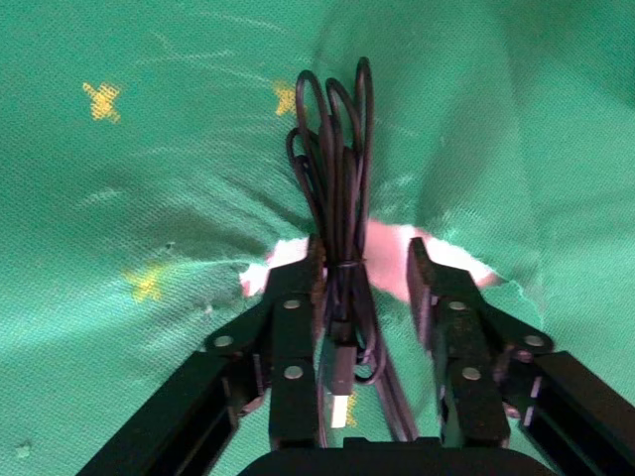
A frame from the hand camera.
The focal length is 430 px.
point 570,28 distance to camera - 178 millimetres
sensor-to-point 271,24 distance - 165 millimetres
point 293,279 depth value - 120 millimetres
